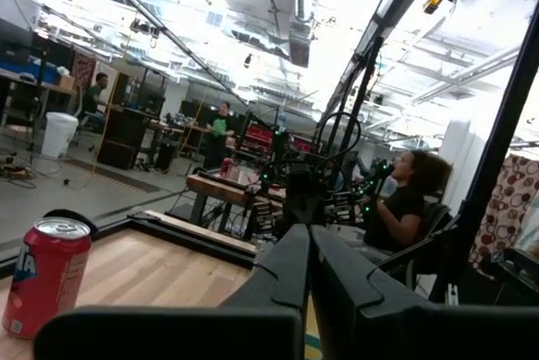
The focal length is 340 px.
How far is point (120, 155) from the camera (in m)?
5.295
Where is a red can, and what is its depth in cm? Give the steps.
Position in the image: (50, 267)
Edges: (30, 337), (64, 218)
Span in pixels = sqrt((64 - 30)**2 + (337 - 218)**2) = 124 px
Actual span ~ 13.2 cm
Distance from the camera = focal length * actual span / span in pixels = 340 * 13.2 / 124 = 36.2 cm
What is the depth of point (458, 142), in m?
4.720
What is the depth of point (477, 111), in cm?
461.7
